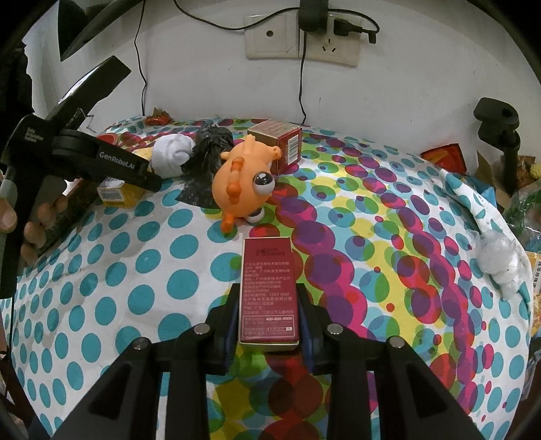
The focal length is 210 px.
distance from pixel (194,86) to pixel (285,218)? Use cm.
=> 33.5 centimetres
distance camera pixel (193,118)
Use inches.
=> 14.4 inches
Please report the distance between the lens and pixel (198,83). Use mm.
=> 298 millimetres
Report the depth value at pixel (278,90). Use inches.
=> 10.8 inches
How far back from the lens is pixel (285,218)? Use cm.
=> 17.3 centimetres
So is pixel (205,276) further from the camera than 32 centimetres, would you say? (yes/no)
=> No
